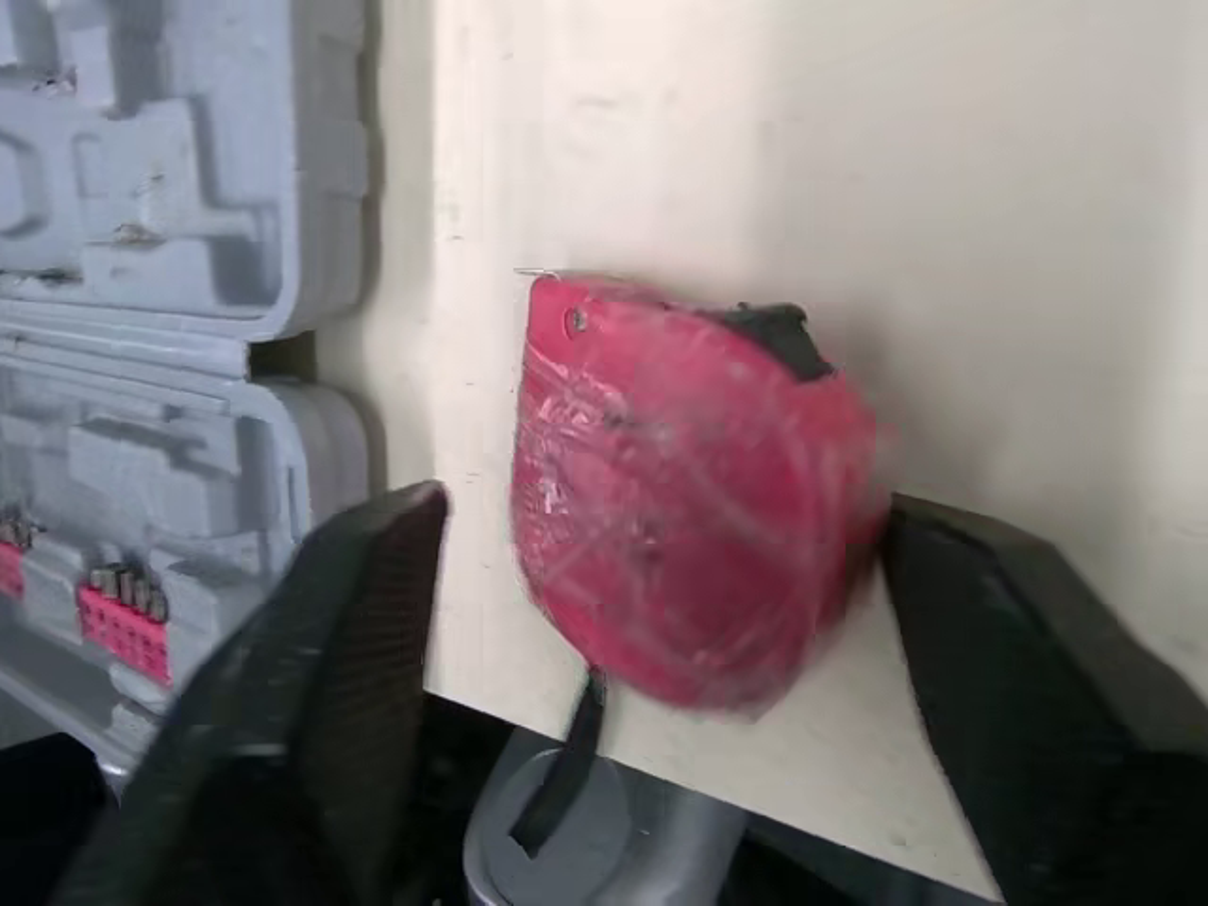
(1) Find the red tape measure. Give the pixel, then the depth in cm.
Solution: (687, 493), 9 centimeters
